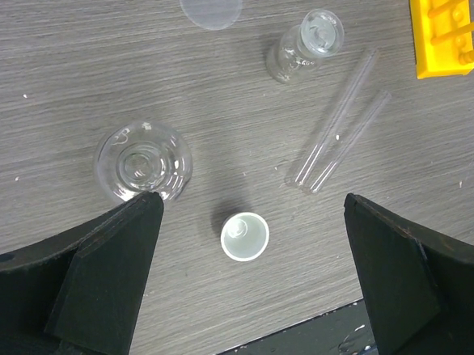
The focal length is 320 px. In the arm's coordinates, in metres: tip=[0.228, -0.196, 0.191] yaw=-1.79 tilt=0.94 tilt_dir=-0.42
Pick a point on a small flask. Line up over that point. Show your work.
Small flask: pixel (311, 41)
Spot straight below the gripper: (206, 187)
Offset right in the image ≈ 0.073 m
Offset up in the image ≈ 0.120 m
Image right, in the arm's axes = (cos(yaw), sin(yaw)) = (cos(-1.79), sin(-1.79)) = (-0.217, -0.976)
Image up, in the arm's axes = (-sin(yaw), cos(yaw)) = (0.976, -0.217)
Move = offset right × image right + offset up × image up = 0.073 × (-0.217, -0.976) + 0.120 × (0.976, -0.217) = (0.101, -0.097) m
New position = tip + move = (0.228, -0.196) + (0.101, -0.097) = (0.329, -0.293) m
Length of the move = √(0.101² + (-0.097)²) = 0.140 m
Lined up before the move (within 0.02 m)? 0.140 ≥ 0.02, so no
